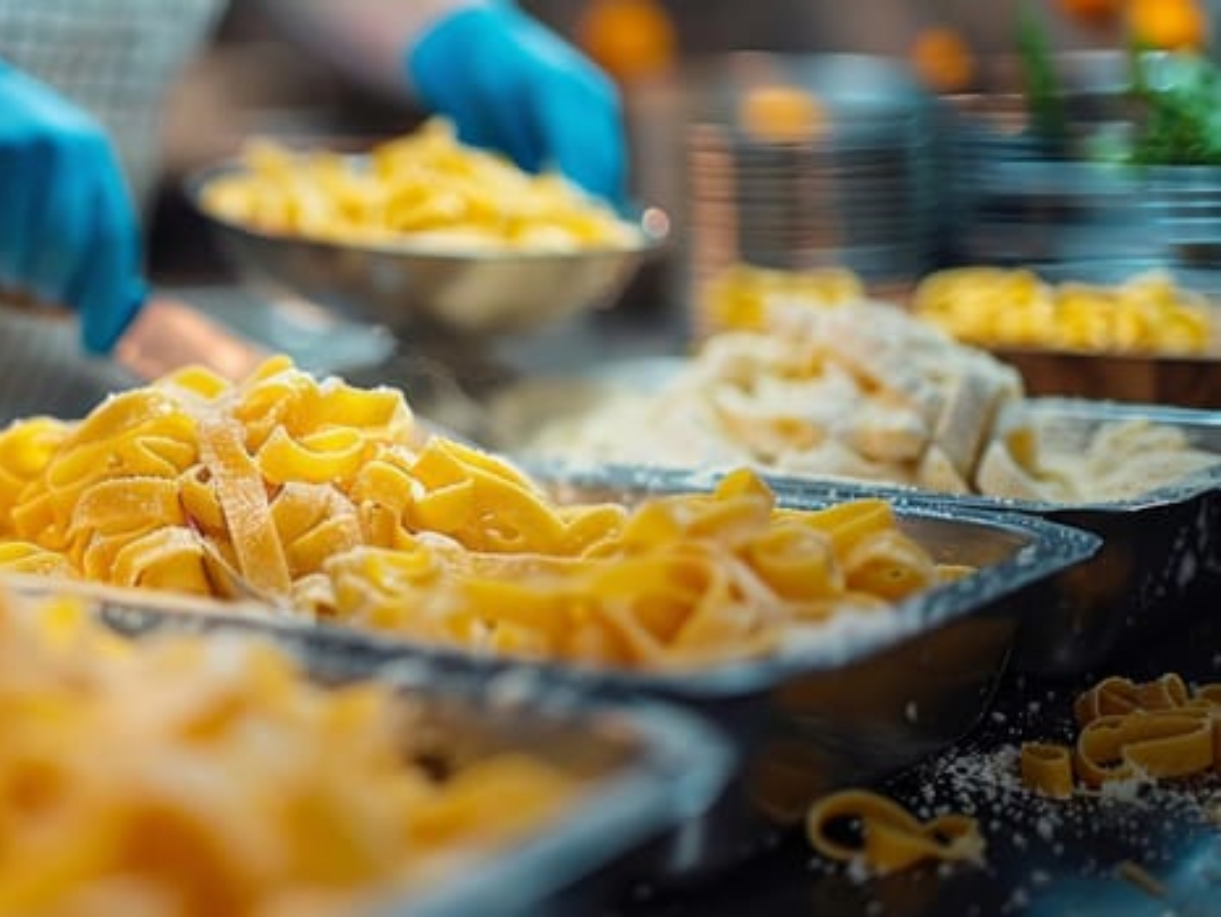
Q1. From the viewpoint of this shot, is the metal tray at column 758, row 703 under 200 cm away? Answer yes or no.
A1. Yes

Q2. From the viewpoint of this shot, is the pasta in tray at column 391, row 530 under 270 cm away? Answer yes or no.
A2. Yes

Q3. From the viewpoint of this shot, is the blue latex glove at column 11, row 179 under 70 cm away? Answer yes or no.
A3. No

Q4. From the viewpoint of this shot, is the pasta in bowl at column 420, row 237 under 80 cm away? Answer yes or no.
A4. No

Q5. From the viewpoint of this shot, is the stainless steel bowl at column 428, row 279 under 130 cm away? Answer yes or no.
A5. No

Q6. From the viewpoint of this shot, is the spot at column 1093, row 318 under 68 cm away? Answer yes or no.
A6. No

